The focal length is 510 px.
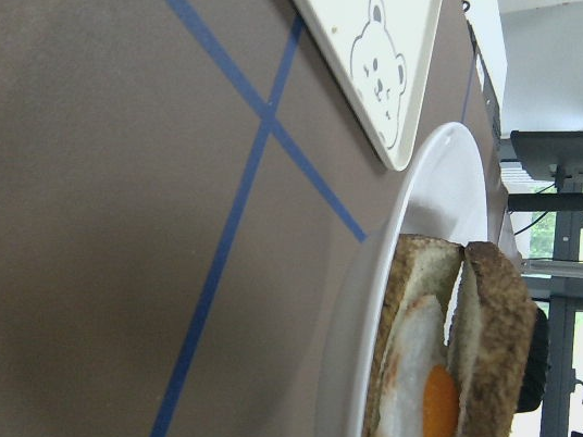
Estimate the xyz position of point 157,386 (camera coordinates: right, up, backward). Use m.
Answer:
(-0.056, -0.070, -0.212)

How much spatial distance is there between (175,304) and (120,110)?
84mm

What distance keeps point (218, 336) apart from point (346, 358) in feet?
0.354

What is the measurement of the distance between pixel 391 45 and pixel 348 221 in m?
0.169

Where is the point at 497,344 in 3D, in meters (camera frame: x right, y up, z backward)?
(0.065, -0.040, -0.159)

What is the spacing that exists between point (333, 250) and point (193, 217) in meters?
0.157

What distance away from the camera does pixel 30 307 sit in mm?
167

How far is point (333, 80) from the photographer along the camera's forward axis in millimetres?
356

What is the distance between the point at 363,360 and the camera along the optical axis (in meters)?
0.145

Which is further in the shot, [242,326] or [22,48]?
[242,326]

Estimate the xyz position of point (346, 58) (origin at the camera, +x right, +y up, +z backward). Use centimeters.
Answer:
(4.0, 11.5, -36.5)

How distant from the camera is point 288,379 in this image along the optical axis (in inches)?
12.44

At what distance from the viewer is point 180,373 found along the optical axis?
22.4cm

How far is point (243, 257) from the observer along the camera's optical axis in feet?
0.878

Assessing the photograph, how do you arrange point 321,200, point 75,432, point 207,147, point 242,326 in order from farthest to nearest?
point 321,200, point 242,326, point 207,147, point 75,432

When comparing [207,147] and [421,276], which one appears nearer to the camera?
[421,276]

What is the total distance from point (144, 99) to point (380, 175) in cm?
27.2

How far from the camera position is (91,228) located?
187 millimetres

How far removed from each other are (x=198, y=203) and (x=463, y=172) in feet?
0.405

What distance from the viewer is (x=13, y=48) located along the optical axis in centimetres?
16.2

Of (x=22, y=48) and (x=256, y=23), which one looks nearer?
(x=22, y=48)

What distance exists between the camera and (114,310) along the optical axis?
194 mm

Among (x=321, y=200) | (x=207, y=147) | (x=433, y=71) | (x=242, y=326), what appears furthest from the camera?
(x=433, y=71)
